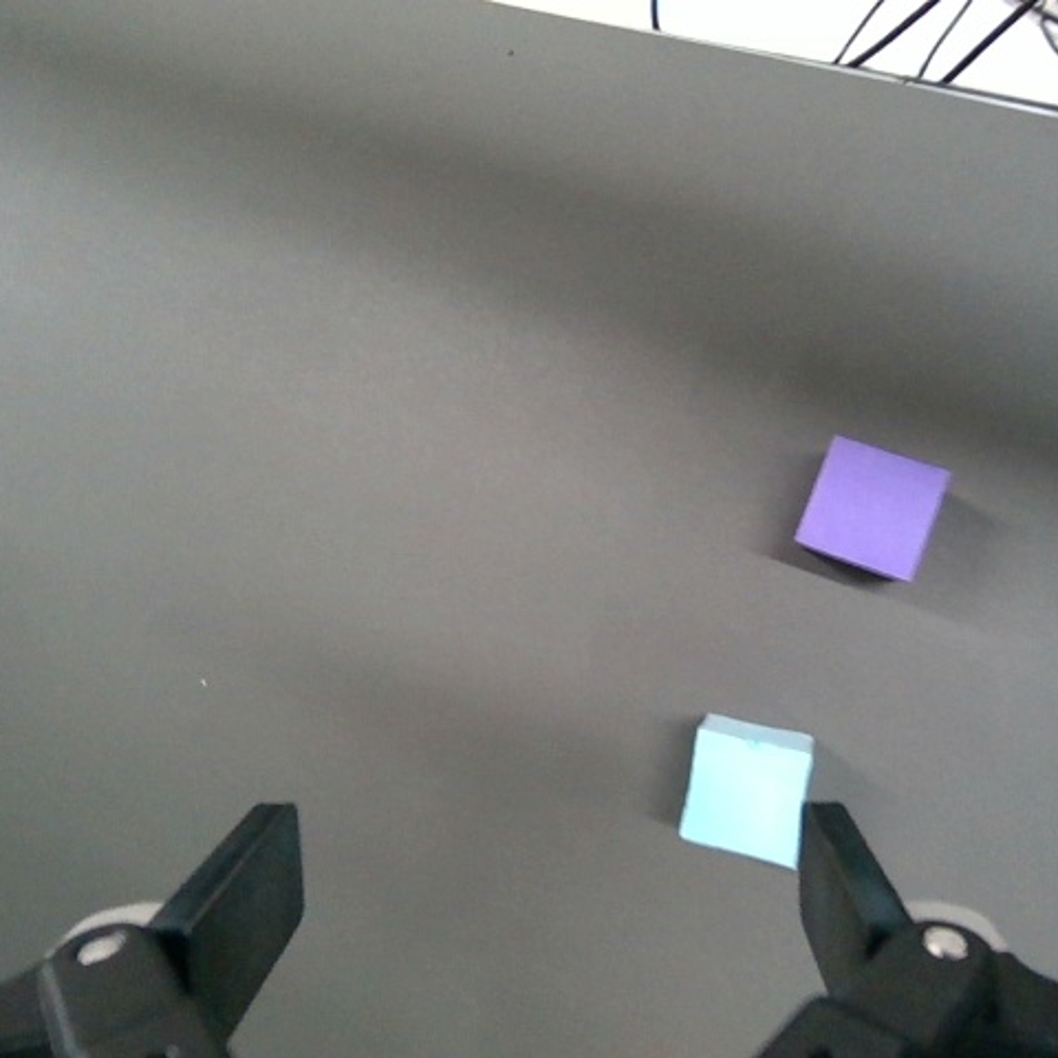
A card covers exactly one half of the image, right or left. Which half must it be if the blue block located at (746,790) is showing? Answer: Left.
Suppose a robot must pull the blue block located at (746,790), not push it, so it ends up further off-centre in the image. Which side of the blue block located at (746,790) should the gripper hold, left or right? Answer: Right.
